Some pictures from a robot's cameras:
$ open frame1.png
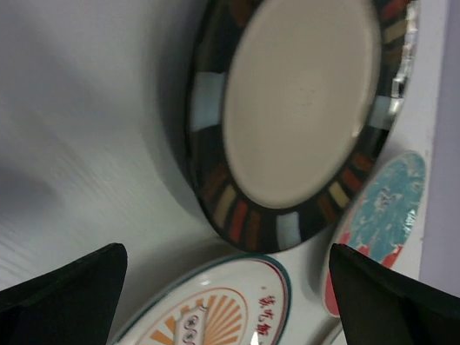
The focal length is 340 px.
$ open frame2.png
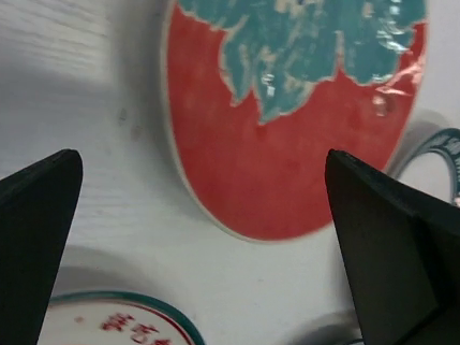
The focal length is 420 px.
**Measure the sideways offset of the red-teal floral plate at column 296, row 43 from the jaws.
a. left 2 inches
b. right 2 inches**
b

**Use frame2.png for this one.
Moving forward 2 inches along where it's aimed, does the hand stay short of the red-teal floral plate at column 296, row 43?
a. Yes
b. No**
a

